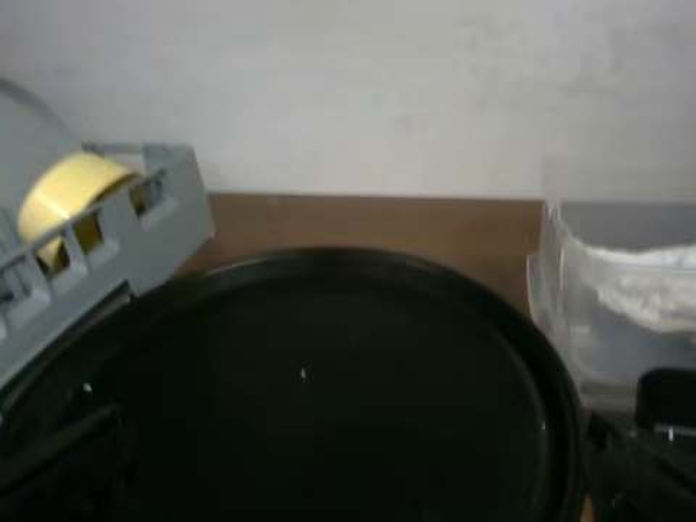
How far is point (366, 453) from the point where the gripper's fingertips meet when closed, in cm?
20.5

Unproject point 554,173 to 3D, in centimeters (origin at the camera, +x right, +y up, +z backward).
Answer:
(25.4, 10.8, -57.2)

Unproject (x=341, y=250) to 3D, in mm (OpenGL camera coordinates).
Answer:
(-6, 11, -467)

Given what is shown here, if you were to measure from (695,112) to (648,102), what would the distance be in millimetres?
51

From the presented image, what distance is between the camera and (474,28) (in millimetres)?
512

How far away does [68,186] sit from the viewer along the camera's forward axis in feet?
1.296

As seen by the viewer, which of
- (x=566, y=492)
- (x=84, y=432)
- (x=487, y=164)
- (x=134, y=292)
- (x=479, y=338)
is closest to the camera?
(x=84, y=432)

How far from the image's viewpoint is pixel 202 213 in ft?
1.790

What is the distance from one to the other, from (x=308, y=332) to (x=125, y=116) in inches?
18.24

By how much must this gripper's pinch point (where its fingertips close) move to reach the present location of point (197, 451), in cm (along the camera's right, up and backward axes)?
(-9.5, -8.4, -19.9)

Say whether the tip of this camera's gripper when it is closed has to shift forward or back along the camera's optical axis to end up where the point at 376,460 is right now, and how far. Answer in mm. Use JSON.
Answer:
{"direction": "forward", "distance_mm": 183}

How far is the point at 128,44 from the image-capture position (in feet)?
1.976

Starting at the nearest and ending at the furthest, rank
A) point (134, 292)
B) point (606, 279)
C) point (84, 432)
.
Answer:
point (84, 432) → point (606, 279) → point (134, 292)

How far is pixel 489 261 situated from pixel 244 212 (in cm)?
31.8

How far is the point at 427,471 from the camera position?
269 millimetres

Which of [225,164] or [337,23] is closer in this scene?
[337,23]

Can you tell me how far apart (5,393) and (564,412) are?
36.1 cm

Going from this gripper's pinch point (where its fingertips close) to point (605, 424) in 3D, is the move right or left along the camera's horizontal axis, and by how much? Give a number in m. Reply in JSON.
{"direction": "right", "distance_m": 0.047}

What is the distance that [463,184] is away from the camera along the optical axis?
1.980ft

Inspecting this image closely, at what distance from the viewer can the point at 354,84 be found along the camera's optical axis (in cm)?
57.0

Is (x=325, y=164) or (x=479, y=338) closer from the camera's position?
(x=479, y=338)

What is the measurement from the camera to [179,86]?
2.021ft

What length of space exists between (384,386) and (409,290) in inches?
4.68

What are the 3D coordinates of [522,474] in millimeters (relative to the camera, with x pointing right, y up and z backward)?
(98, -120, -262)

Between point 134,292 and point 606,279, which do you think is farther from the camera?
point 134,292

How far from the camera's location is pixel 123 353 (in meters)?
0.378

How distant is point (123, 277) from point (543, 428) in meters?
0.358
